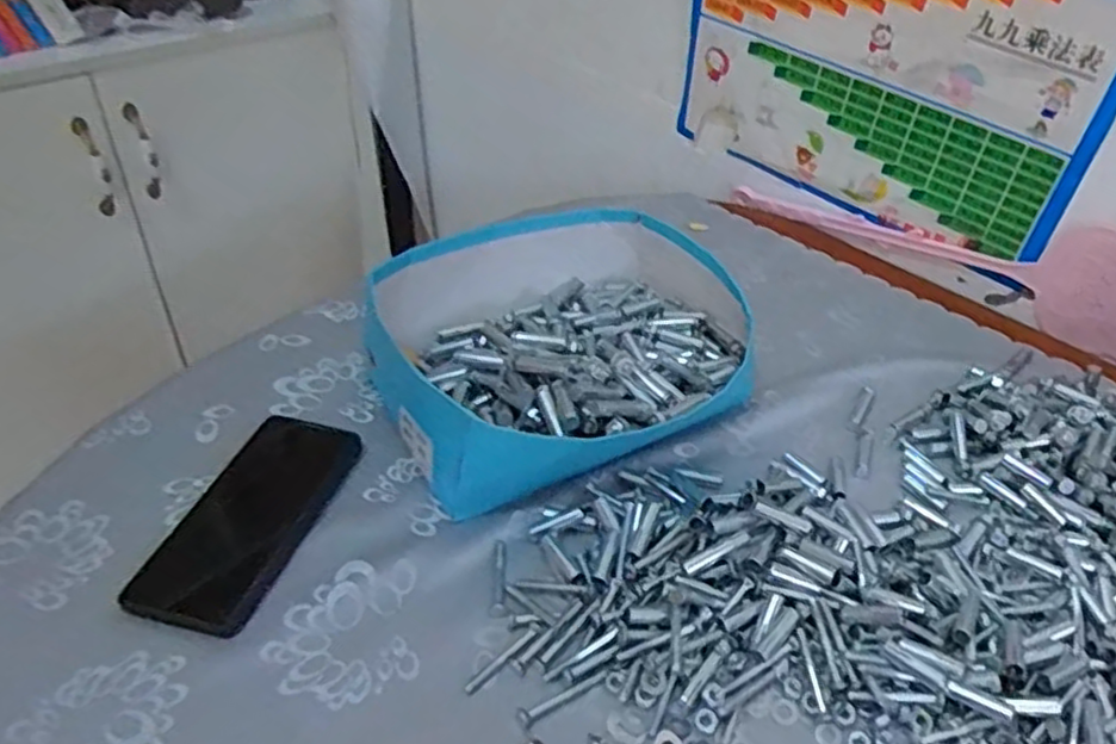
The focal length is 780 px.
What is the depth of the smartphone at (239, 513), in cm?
54.1
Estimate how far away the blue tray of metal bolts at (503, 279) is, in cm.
66.6
